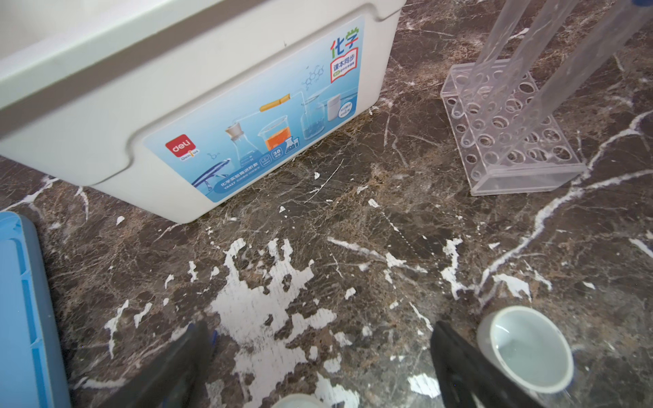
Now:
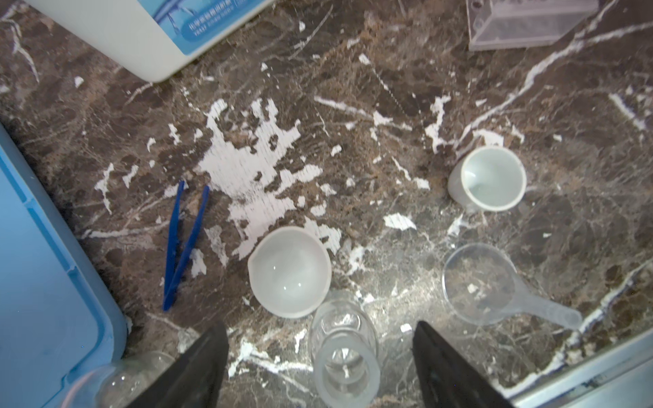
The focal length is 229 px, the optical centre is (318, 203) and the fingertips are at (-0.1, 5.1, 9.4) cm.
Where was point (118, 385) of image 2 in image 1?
out of view
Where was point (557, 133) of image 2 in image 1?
[587, 280]
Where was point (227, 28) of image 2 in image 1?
[253, 180]
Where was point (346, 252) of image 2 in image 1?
out of view
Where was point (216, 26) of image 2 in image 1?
[243, 180]
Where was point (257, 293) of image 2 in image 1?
out of view
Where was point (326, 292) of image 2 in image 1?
out of view
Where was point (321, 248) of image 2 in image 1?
out of view
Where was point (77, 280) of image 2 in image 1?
out of view
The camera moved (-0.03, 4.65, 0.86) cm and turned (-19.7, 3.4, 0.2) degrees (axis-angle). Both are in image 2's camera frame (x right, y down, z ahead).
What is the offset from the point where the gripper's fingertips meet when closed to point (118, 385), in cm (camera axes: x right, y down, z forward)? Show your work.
Same point in image 1: out of view, so can't triangulate
Depth by eye ≈ 16.2 cm
Right of the camera ≈ -14.1 cm
Down from the camera ≈ 12.1 cm
Offset = (right, down, depth) - fingertips = (-14.1, 12.1, 16.2) - (-0.1, 5.1, 9.4) = (-14.0, 7.0, 6.8) cm
Between the fingers? no
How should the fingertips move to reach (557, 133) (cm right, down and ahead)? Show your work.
Same point in image 1: (587, 280)
Lens distortion: small, but non-square pixels can throw off triangulation
Depth by eye ≈ 20.0 cm
Right of the camera ≈ 21.0 cm
Down from the camera ≈ -5.7 cm
Offset = (right, down, depth) - fingertips = (21.0, -5.7, 20.0) - (-0.1, 5.1, 9.4) = (21.1, -10.8, 10.6) cm
Between the fingers? no
